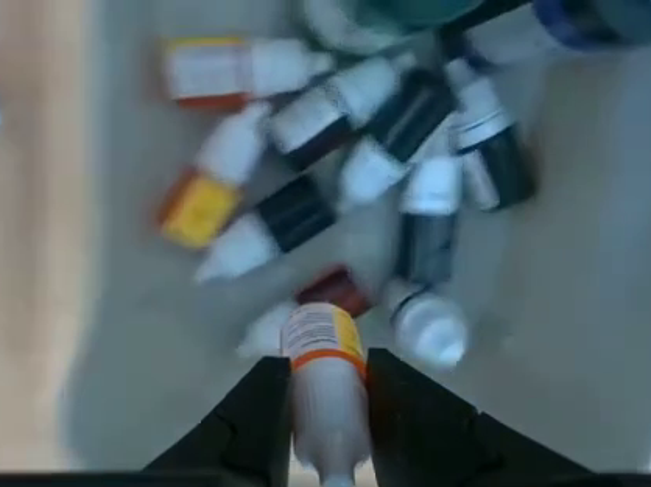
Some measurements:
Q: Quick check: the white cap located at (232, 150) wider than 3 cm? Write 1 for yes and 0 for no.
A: 0
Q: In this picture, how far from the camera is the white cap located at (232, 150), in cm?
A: 15.2 cm
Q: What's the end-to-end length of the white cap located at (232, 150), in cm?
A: 2.6 cm
